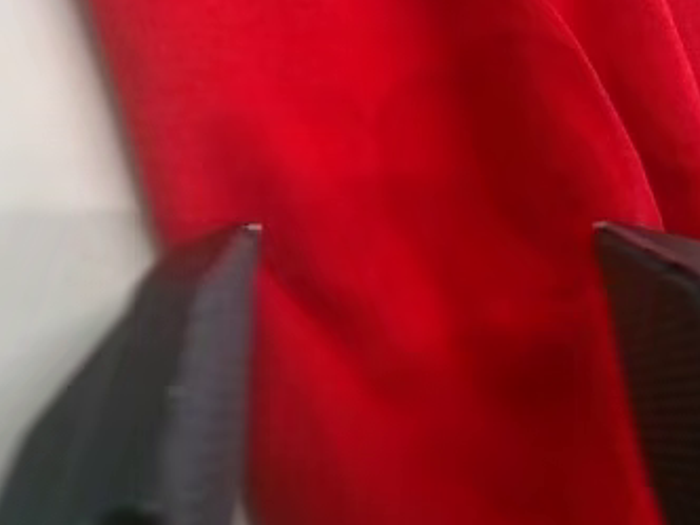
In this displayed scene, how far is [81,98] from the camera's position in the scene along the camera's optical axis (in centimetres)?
11.6

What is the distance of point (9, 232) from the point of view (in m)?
0.10

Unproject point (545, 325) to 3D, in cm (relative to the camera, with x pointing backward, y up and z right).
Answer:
(-10.6, -0.8, 2.5)

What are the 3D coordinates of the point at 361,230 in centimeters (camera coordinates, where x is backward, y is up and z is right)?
(-10.7, 0.4, 0.2)

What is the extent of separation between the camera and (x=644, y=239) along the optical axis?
8.9 cm

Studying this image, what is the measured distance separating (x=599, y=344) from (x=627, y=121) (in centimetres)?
4.2

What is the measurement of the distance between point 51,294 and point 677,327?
0.237ft

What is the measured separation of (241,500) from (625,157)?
0.228 ft

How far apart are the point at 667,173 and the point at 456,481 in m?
0.06

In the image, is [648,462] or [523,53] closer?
[648,462]

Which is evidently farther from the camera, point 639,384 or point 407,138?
point 407,138

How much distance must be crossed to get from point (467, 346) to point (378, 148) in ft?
0.10

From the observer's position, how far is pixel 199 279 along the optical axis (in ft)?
0.25

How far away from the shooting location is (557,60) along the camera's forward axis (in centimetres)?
11.9

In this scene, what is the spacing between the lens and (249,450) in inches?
3.56

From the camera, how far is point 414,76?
0.12m

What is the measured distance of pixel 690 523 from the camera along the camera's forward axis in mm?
78

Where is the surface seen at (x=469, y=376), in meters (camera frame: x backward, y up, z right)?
(-0.102, -0.013, 0.014)

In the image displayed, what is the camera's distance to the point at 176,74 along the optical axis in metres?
0.10

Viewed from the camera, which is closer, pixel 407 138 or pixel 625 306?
pixel 625 306
